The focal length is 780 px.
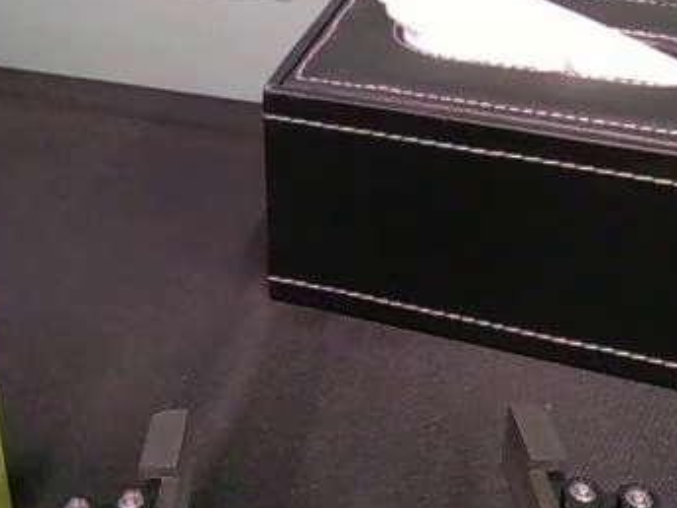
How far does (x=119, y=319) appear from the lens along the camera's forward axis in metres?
0.305

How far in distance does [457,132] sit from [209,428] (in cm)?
12.9

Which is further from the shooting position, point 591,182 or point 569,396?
point 569,396

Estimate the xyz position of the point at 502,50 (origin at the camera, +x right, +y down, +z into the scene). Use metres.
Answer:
(0.058, -0.072, 0.272)

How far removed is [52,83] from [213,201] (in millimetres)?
158

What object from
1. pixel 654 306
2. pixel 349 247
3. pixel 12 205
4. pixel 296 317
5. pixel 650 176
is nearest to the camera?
pixel 650 176

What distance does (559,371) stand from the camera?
0.952 feet

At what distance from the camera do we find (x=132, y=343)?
0.295m

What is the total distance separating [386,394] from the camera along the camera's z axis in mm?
280

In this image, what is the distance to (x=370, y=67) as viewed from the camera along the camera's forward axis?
0.870 ft

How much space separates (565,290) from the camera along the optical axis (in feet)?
0.885

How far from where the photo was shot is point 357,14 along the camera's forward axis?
0.301 m

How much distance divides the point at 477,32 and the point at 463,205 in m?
0.065

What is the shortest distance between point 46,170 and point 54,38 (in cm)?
44.3

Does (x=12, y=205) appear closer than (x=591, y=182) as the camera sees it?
No

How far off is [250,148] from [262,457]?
0.610 ft

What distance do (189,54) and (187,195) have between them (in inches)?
15.88

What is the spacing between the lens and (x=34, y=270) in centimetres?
32.4

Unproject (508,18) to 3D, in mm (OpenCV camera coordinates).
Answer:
(60, -83, 272)

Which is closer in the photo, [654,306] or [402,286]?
[654,306]

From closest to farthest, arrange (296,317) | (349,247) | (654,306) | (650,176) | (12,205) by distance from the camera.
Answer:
(650,176), (654,306), (349,247), (296,317), (12,205)

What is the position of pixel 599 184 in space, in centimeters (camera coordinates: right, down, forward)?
(7.9, -2.2, 24.0)

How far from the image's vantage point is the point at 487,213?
10.19 inches
